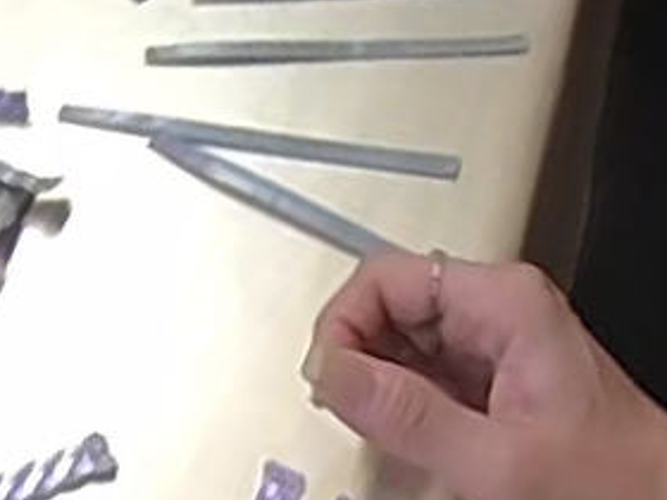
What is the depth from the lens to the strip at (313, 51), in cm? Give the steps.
Edges: (145, 54), (529, 51)
Actual span across the view ≈ 14.7 cm
Apparent span = √((529 − 145)² + (54 − 51)²) = 384 px
Focal length ≈ 1380 px
Depth = focal length × actual span ÷ apparent span = 1380 × 14.7 ÷ 384 = 52.8 cm
